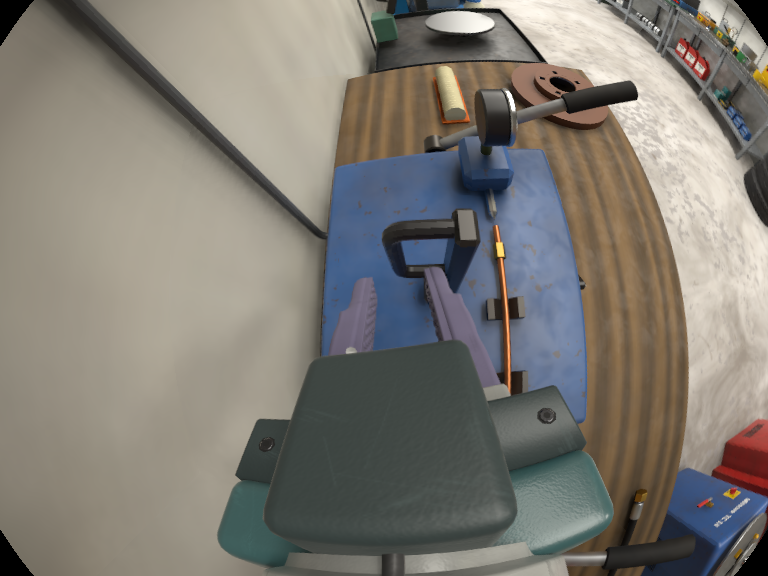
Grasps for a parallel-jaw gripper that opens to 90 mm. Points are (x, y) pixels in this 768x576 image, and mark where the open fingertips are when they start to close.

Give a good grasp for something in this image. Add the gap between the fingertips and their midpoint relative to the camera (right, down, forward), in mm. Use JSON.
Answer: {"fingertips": [[431, 97], [467, 95]], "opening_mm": 79, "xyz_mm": [140, -410, 474]}

